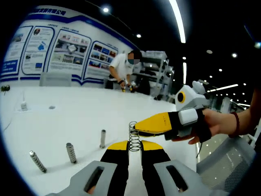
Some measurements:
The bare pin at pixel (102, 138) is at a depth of 0.19 meters.
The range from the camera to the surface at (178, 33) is 1.88 meters.
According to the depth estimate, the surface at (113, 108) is 0.53 meters from the camera.
